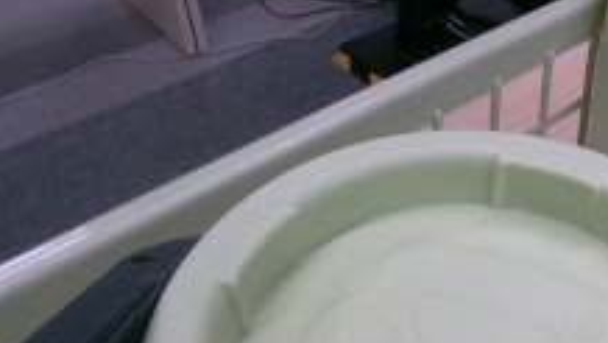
how far the spot at pixel (43, 191) from the spot at pixel (213, 6)
A: 1.17 m B: 0.77 m
B: 0.77 m
The spot at pixel (213, 6) — depth?
A: 1.84 m B: 0.50 m C: 0.96 m D: 0.26 m
A: 1.84 m
What's the camera depth reading for the spot at pixel (244, 188)?
A: 0.18 m B: 0.10 m
A: 0.18 m
Give me the range from the camera to the spot at pixel (26, 29).
A: 1.00 m B: 1.80 m C: 3.24 m D: 5.85 m
B: 1.80 m
